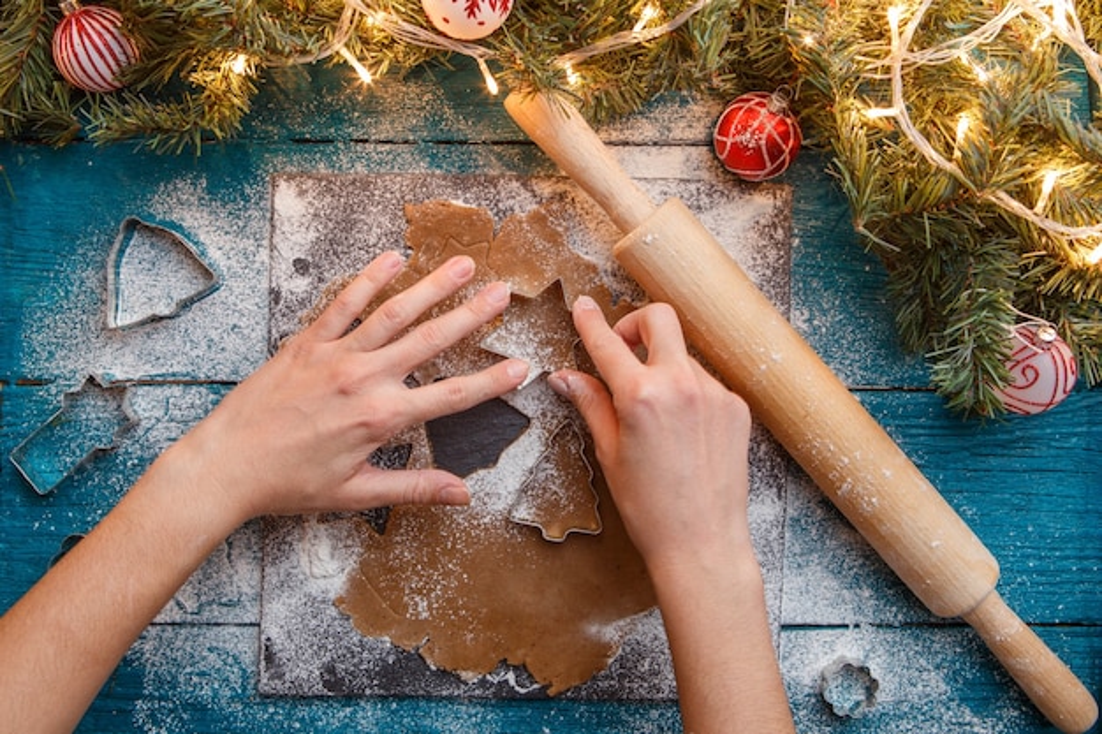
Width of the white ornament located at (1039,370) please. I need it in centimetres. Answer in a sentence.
The real-world width of the white ornament located at (1039,370) is close to 5.4 cm.
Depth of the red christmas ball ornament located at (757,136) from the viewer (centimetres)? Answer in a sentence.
From the viewpoint of this photo, the red christmas ball ornament located at (757,136) is 75.1 cm away.
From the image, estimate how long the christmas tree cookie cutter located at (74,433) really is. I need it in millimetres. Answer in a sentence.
From one end to the other, the christmas tree cookie cutter located at (74,433) is roughly 89 mm.
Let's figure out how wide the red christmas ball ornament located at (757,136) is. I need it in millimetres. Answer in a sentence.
The red christmas ball ornament located at (757,136) is approximately 57 mm in width.
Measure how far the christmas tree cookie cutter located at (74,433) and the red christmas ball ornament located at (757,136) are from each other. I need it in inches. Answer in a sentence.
The distance from the christmas tree cookie cutter located at (74,433) to the red christmas ball ornament located at (757,136) is 18.7 in.
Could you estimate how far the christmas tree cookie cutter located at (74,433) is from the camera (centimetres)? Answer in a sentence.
In this image, the depth of the christmas tree cookie cutter located at (74,433) is roughly 79.1 cm.
